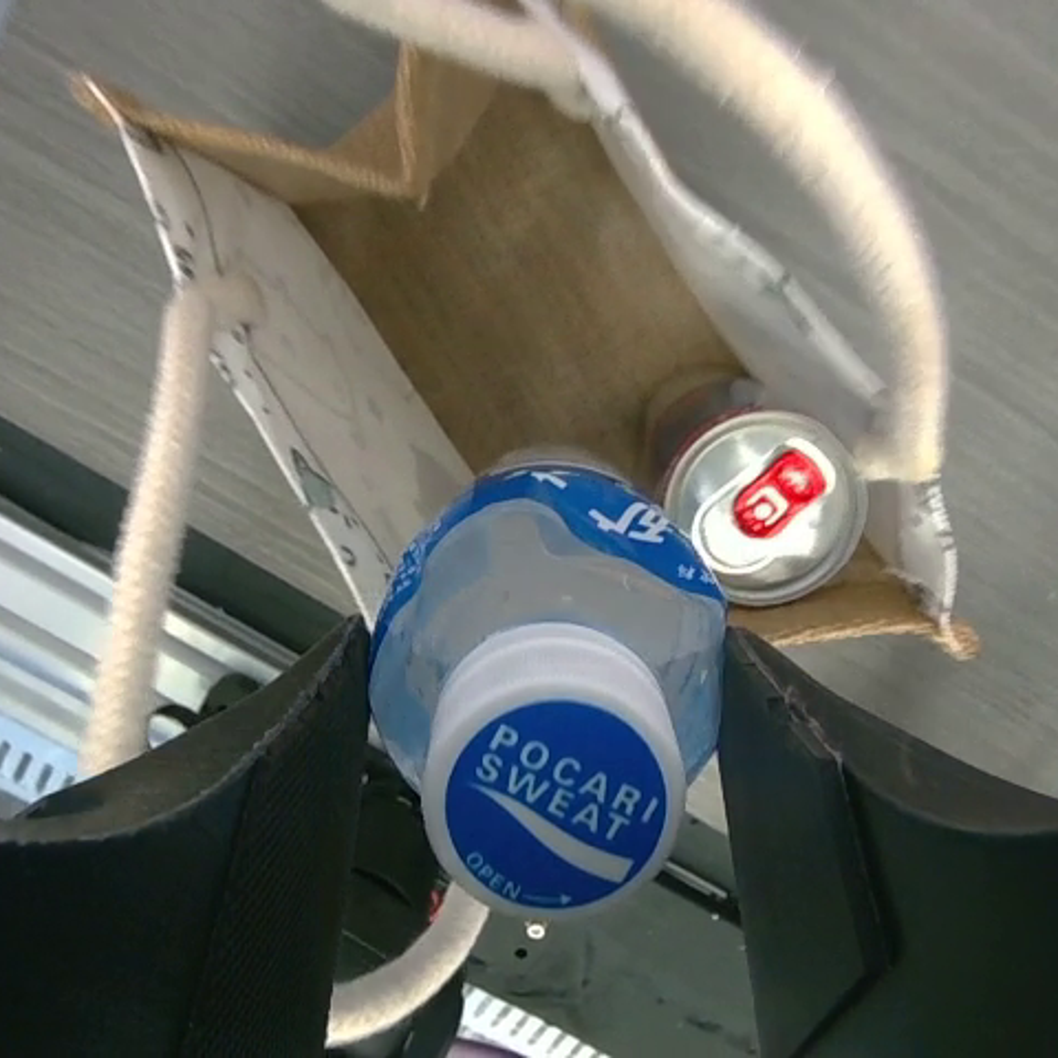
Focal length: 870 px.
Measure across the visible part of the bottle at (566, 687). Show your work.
Real size ≈ 5.3 cm
Edge pixels: (370, 675), (720, 697)
Size in the image = √((720 - 370)² + (697 - 675)²) = 351 px
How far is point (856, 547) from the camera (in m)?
0.24
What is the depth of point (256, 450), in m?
0.36
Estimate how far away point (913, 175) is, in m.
0.32
